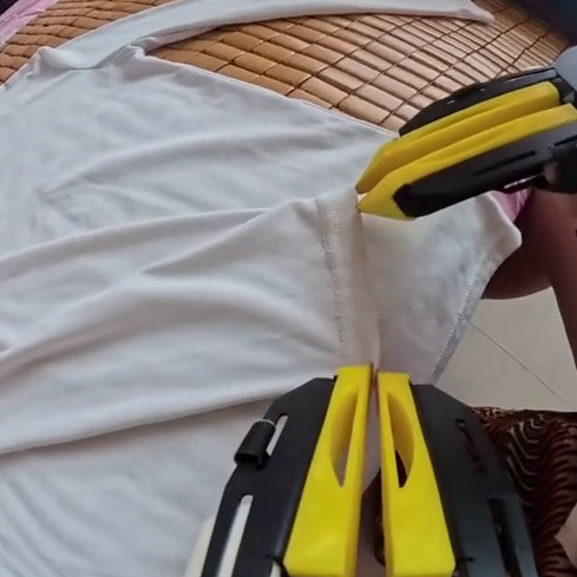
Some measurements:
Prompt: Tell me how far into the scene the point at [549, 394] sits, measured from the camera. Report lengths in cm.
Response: Roughly 64.2 centimeters from the viewpoint.

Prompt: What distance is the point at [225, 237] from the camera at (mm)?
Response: Roughly 201 millimeters from the viewpoint.

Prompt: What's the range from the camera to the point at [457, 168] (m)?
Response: About 0.110 meters.

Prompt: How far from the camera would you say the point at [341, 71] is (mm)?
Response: Its depth is about 271 millimeters.

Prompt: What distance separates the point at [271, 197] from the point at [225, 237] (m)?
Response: My estimate is 0.038 meters.

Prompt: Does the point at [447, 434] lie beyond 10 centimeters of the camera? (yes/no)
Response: No

